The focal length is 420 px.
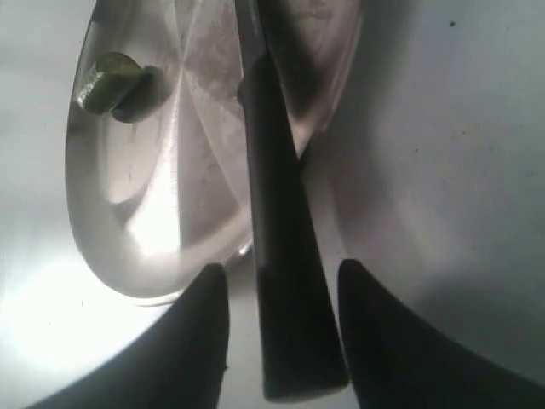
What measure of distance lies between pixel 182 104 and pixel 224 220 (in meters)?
0.08

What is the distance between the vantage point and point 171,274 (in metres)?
0.20

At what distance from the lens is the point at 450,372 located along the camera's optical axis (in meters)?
0.07

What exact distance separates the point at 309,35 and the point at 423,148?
0.234 feet

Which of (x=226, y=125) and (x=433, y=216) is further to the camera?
(x=226, y=125)

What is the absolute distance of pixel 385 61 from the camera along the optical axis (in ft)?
0.47

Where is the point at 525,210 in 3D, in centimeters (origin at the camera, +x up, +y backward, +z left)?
(-0.6, -10.6, -6.4)

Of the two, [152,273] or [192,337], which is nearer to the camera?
[192,337]

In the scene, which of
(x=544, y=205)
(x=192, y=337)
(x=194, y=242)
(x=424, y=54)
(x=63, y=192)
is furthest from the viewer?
(x=63, y=192)

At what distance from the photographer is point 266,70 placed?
0.517ft

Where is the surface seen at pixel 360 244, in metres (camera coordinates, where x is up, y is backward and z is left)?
(-0.019, -0.138, -0.029)

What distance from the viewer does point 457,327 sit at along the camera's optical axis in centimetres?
11.2

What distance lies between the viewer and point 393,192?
5.22 inches

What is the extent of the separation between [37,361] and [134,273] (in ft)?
0.53

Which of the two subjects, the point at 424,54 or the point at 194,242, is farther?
the point at 194,242

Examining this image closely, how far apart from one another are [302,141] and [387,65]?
0.04m

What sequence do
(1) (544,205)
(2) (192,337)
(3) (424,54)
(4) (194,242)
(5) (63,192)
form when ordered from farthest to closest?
1. (5) (63,192)
2. (4) (194,242)
3. (3) (424,54)
4. (1) (544,205)
5. (2) (192,337)

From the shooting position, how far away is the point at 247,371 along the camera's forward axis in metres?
0.16

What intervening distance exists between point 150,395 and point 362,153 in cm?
10.4

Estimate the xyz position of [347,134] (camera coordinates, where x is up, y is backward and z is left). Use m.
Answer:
(0.019, -0.150, -0.027)

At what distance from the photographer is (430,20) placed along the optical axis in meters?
0.14

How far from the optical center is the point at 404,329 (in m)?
0.08

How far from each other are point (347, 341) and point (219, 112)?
0.439 feet
